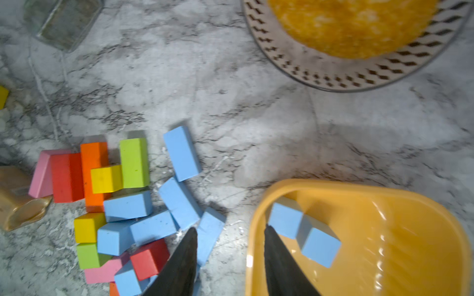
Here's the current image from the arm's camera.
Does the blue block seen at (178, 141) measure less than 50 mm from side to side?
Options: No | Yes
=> Yes
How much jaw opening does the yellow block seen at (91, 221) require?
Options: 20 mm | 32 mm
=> 32 mm
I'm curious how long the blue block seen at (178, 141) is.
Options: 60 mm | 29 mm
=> 60 mm
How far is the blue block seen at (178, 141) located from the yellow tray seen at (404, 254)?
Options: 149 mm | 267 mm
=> 267 mm
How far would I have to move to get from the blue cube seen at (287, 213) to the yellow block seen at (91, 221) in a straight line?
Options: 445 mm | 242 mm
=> 242 mm
